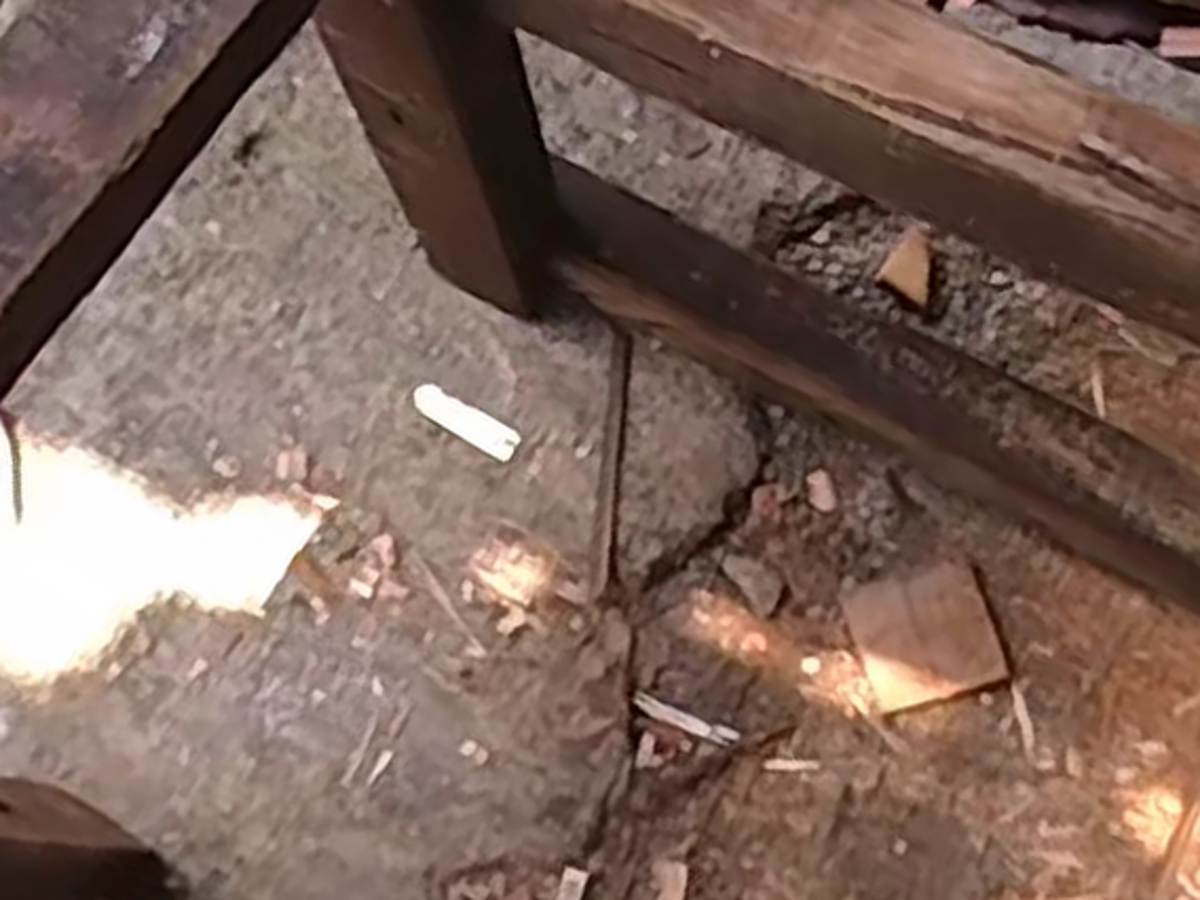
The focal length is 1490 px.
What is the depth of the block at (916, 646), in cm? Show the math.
Endpoints: (856, 657), (992, 616)
True size ≈ 6.8 cm
Size in the image = √((992 - 856)² + (657 - 616)²) = 142 px
Distance from the camera = focal length × true size / size in the image = 1490 × 6.8 / 142 = 71.4 cm
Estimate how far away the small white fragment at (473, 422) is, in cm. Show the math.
Endpoints: (413, 390), (516, 452)
True size ≈ 5.9 cm
Size in the image = √((516 - 413)² + (452 - 390)²) = 120 px
Distance from the camera = focal length × true size / size in the image = 1490 × 5.9 / 120 = 73.3 cm
